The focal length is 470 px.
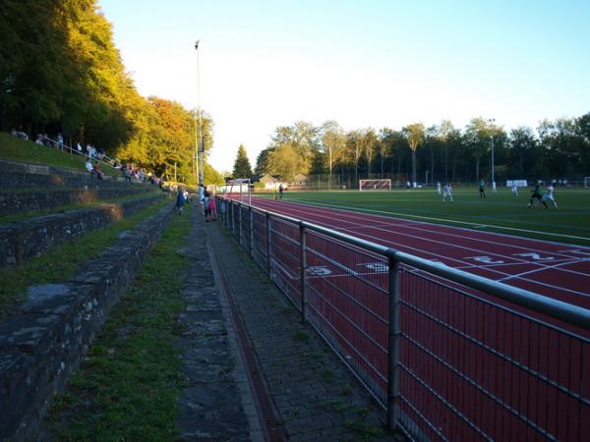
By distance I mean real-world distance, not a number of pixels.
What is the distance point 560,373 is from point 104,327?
457 centimetres

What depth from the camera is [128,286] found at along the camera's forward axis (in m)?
7.11

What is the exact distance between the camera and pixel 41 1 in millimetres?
18125

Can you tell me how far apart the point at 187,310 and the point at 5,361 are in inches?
148

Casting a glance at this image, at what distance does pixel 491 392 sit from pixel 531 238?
45.9ft

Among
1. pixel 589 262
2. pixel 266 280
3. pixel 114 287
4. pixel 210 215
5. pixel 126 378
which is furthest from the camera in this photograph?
pixel 210 215

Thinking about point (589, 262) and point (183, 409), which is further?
point (589, 262)

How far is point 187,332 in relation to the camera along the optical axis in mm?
5473

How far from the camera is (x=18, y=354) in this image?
2.83 m

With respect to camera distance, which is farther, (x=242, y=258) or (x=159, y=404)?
(x=242, y=258)

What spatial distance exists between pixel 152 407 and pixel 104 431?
0.46 m

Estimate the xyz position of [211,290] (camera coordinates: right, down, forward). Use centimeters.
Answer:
(-138, 115, 779)

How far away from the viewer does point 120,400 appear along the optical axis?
361 centimetres

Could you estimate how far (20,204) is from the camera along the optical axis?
26.8ft

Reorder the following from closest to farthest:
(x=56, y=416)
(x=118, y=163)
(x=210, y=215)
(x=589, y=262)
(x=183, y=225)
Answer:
1. (x=56, y=416)
2. (x=589, y=262)
3. (x=183, y=225)
4. (x=210, y=215)
5. (x=118, y=163)

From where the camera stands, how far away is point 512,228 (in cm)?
1778

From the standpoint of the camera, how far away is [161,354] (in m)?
4.68

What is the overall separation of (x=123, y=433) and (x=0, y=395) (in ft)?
3.15

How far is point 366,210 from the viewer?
97.0 feet

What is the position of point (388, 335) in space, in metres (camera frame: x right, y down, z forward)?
(0.71, 0.87, 3.54)

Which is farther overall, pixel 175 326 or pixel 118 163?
pixel 118 163

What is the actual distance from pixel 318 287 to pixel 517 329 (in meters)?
3.23

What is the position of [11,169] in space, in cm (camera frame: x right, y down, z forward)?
(-764, -139, 1262)
